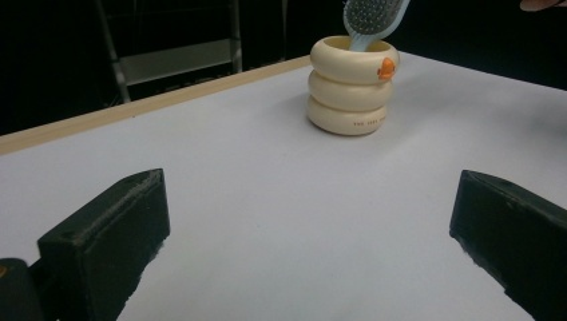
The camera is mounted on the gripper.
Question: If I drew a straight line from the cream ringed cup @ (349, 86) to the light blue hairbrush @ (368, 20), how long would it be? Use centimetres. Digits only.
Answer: 8.8

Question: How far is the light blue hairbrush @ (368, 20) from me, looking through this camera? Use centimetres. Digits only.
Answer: 33.8

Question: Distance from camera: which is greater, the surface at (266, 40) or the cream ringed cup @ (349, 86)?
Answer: surface at (266, 40)

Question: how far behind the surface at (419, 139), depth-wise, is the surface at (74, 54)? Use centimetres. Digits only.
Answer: 78.5

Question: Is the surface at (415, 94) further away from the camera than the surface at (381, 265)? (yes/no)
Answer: Yes

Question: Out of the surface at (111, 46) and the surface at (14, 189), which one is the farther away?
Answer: surface at (111, 46)

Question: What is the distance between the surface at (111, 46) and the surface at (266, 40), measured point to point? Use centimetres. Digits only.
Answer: 116.9

